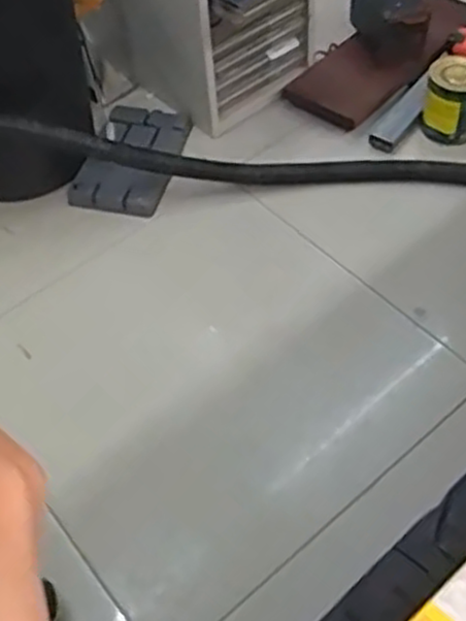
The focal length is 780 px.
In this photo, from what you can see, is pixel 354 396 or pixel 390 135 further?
pixel 390 135

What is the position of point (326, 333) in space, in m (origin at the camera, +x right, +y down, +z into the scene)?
(0.155, 0.035, 1.319)

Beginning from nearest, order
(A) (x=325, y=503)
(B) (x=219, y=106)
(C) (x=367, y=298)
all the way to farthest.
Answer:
(A) (x=325, y=503), (C) (x=367, y=298), (B) (x=219, y=106)

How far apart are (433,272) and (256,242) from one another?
12.13 inches

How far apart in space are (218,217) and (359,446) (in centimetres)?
48.0

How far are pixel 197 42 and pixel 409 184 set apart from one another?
47.3 cm

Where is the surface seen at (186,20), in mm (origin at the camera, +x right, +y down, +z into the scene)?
(-84, -526, 1365)

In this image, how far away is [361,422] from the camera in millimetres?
1226

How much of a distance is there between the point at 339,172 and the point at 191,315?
40.8 cm

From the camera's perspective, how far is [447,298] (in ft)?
4.252

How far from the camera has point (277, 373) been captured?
1312 millimetres

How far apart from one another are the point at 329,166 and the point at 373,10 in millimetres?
373

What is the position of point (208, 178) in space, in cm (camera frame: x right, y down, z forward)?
(-4.4, -24.3, 140.9)

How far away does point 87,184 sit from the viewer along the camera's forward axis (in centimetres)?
144.1

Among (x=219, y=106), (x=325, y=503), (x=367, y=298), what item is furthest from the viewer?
(x=219, y=106)

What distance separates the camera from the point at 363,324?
1295 mm

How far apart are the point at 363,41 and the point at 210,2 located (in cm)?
43.3

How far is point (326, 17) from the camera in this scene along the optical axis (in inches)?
63.68

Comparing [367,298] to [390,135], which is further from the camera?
[390,135]

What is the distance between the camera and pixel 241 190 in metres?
1.419

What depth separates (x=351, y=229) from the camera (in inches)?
55.03

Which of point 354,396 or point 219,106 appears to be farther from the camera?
point 219,106

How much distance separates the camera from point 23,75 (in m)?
1.271
